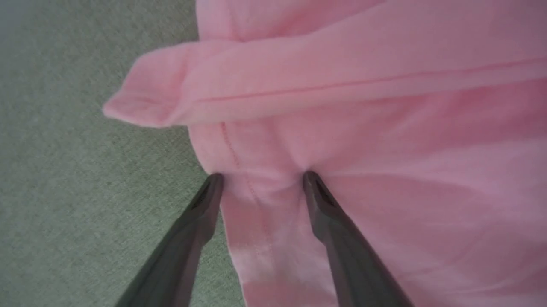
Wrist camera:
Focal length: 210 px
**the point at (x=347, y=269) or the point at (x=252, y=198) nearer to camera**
point at (x=347, y=269)

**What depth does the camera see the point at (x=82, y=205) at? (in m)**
0.118

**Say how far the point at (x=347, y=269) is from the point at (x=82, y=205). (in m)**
0.145

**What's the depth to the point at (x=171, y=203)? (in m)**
0.114

